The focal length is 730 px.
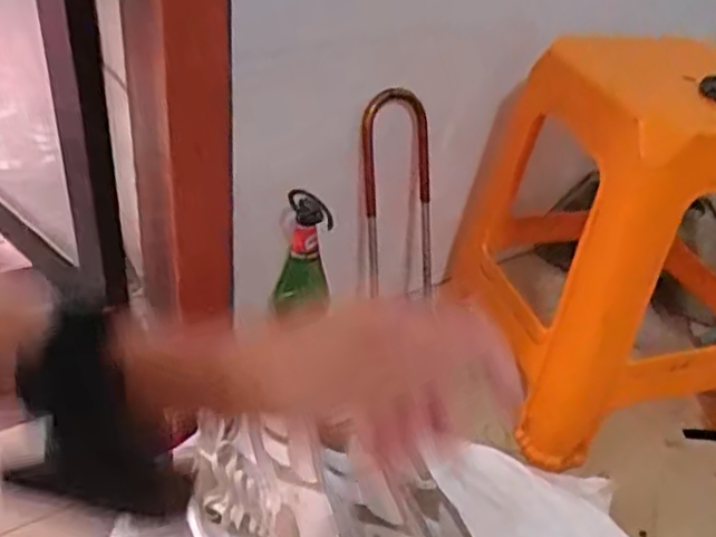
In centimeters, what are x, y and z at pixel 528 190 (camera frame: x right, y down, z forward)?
(27.5, -12.6, 116.9)

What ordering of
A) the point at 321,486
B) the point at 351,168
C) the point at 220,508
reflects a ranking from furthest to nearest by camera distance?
the point at 351,168, the point at 220,508, the point at 321,486

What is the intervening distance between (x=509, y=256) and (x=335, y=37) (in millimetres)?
582

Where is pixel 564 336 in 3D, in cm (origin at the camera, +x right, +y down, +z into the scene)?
(25.3, 8.3, 88.0)

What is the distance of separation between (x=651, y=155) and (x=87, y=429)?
67.7 cm

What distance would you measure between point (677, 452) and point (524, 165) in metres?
0.475

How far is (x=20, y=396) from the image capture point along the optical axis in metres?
0.277

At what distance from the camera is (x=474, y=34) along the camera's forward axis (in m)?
1.140

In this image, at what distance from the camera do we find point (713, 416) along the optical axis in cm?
104.0

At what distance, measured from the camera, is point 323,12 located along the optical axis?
79.5cm

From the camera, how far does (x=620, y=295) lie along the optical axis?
84.3 cm

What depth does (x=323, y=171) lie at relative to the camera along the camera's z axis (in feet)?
3.853

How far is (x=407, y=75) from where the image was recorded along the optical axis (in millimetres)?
1076

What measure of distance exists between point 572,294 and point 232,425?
429 millimetres

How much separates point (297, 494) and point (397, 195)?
0.702 meters

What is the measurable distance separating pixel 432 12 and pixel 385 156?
227 millimetres

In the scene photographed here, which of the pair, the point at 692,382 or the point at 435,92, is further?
the point at 435,92

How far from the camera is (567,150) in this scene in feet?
3.769

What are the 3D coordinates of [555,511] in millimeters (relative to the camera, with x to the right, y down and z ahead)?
(208, 256, 756)

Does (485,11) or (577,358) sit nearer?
(577,358)

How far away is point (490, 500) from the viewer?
726mm

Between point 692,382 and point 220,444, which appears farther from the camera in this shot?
point 692,382

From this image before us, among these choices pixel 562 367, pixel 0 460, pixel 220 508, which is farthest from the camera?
pixel 562 367
